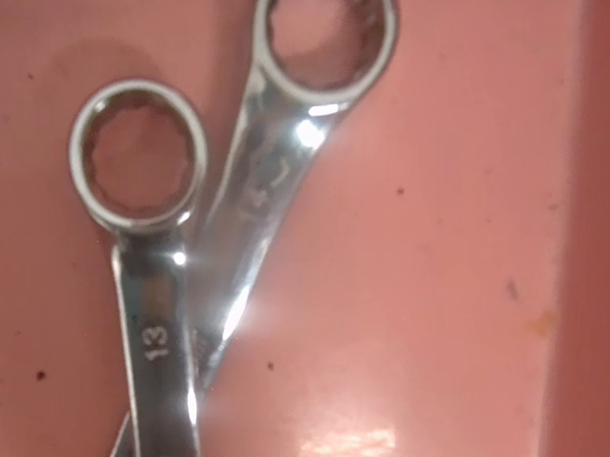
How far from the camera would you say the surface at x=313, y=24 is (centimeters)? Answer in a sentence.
Relative to the camera, the surface at x=313, y=24 sits at a depth of 9.7 cm.
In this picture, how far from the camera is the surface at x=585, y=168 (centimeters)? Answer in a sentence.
The z-distance from the camera to the surface at x=585, y=168 is 10.6 cm.
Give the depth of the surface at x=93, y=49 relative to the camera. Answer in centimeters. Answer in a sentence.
The distance between the lens and the surface at x=93, y=49 is 8.9 cm.
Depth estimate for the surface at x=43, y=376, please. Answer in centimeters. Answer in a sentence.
The distance between the lens and the surface at x=43, y=376 is 9.3 cm.
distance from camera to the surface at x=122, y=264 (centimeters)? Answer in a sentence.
The distance from the camera to the surface at x=122, y=264 comes out to 9.0 cm.
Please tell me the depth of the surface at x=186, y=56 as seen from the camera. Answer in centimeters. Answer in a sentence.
The surface at x=186, y=56 has a depth from the camera of 9.3 cm.
